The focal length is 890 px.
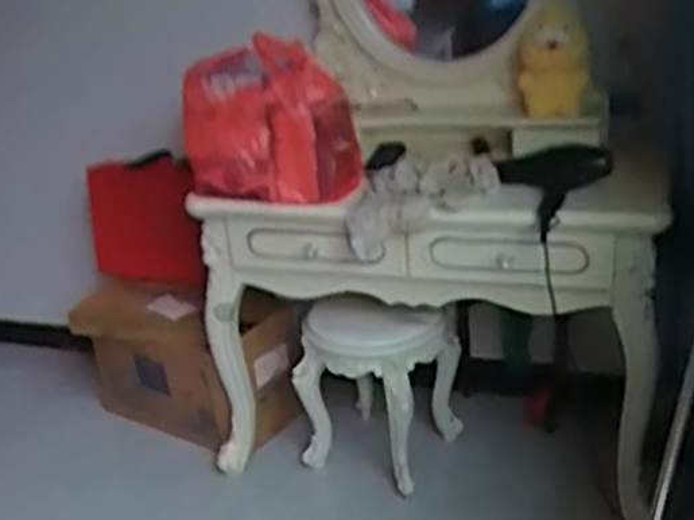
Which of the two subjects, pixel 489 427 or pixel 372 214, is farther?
pixel 489 427

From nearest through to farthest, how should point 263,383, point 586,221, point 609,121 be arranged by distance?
1. point 586,221
2. point 609,121
3. point 263,383

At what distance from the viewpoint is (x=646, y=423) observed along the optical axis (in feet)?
6.324

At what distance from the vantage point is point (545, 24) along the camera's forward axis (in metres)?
1.960

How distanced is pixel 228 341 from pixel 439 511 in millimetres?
631

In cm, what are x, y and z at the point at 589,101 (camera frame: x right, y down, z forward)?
(53.4, -34.9, 198.5)

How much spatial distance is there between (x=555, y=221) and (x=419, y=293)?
1.215 feet

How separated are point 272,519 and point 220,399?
0.308 metres

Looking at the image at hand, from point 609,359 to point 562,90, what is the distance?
664 mm

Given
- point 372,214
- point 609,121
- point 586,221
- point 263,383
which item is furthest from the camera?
point 263,383

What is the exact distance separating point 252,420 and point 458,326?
1.892ft

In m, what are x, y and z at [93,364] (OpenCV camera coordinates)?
(-0.685, 0.283, 2.375)

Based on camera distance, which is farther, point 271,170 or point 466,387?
point 466,387

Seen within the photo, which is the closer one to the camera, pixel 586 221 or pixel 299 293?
pixel 586 221

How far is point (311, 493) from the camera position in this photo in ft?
7.022

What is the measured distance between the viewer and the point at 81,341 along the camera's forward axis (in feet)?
7.784

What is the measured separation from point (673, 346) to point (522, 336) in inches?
17.73

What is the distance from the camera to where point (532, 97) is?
200.9cm

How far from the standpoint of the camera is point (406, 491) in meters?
2.115

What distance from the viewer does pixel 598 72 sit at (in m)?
2.070

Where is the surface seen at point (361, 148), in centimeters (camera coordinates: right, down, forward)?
(3.4, -25.5, 204.4)

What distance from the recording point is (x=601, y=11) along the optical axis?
2.008m

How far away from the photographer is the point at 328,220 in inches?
73.62
